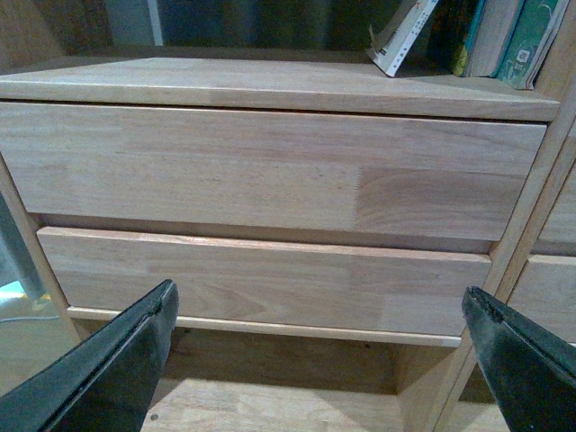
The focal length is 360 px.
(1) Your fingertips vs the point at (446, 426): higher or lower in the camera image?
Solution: In the camera image, the fingertips appear higher than the point at (446, 426).
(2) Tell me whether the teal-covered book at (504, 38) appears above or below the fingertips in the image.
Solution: The teal-covered book at (504, 38) appears above the fingertips in the image.
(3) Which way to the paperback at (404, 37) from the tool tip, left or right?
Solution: My answer: right.
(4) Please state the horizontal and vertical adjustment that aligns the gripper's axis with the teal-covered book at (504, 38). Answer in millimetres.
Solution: Shift 226 mm right and 48 mm up.
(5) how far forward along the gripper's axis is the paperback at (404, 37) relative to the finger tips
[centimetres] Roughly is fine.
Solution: Close to 35 cm.
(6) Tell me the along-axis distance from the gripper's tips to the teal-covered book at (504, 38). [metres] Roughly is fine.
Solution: That'd be 0.35 m.
